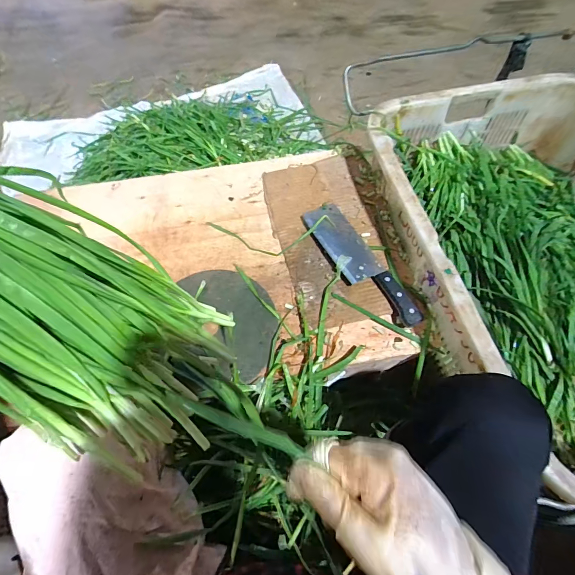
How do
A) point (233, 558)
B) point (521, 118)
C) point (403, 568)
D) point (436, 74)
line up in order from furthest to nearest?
point (436, 74) > point (521, 118) > point (233, 558) > point (403, 568)

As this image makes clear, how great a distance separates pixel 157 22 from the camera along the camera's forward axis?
1394 millimetres

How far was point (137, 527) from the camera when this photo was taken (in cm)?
35.5

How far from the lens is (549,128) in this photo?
0.74 m

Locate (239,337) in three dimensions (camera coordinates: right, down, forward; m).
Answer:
(-0.075, 0.077, 0.546)

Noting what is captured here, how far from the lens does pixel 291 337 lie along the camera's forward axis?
543mm

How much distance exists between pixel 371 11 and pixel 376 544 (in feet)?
5.68

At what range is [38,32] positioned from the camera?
1.39 metres

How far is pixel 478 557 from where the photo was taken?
222mm

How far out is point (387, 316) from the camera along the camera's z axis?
55.7 cm

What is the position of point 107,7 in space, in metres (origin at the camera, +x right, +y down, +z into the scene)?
(-0.743, -1.156, 1.455)

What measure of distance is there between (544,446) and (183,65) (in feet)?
4.84

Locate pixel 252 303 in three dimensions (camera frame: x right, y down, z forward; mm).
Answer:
(-56, 26, 567)

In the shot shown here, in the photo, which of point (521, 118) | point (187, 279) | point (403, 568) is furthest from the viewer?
point (521, 118)

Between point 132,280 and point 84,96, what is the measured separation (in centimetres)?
125.1

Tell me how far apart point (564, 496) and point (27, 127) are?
1.49 m

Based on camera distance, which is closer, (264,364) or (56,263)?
(56,263)

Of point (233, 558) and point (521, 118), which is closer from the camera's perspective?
point (233, 558)

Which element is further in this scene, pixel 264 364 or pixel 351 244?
pixel 351 244

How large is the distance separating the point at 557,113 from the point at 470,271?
0.41 meters

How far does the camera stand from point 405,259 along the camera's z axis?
600 millimetres

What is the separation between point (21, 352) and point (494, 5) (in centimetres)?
187.1

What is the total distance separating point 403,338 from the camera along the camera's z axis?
0.54 meters
